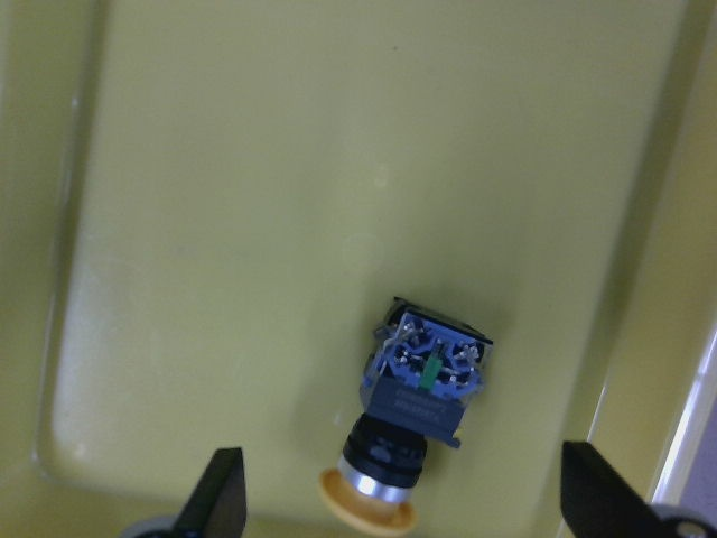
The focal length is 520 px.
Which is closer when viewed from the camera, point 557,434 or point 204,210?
point 204,210

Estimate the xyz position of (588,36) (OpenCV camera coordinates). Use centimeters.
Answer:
(8.7, -8.9, 19.8)

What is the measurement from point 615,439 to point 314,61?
193 mm

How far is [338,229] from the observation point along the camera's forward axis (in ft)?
0.673

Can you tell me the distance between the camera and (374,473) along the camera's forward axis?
7.19 inches

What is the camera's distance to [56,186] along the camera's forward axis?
186 mm

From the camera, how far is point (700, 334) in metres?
0.191

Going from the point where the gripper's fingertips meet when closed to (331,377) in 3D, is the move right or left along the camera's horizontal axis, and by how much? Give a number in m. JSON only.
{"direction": "left", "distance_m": 0.024}

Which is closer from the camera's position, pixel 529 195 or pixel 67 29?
pixel 67 29

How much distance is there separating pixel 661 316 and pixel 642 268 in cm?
2.1

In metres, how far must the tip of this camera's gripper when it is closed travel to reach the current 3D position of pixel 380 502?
0.037

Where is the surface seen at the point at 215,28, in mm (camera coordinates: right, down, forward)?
(-53, -88, 190)

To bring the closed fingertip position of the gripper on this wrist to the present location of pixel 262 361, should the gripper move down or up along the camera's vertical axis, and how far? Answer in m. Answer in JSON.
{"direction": "up", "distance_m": 0.020}

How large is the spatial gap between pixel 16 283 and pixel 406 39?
163 millimetres

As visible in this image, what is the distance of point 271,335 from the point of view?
0.692 ft

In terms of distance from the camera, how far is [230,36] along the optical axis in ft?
0.626

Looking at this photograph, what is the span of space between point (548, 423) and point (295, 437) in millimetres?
108

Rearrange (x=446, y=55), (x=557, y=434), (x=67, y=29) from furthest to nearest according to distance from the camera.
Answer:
(x=557, y=434)
(x=446, y=55)
(x=67, y=29)

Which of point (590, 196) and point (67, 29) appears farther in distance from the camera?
point (590, 196)

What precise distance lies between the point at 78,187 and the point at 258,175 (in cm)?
6.6

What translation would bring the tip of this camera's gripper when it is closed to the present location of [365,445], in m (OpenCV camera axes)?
(-0.010, 0.005, 0.025)

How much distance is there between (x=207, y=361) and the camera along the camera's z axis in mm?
211

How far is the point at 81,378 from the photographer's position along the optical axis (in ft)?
0.677

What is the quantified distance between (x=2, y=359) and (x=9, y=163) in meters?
0.067

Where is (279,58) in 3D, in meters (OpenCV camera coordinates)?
(-0.030, -0.078, 0.193)

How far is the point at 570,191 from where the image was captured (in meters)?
0.207

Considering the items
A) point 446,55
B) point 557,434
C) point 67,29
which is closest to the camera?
point 67,29
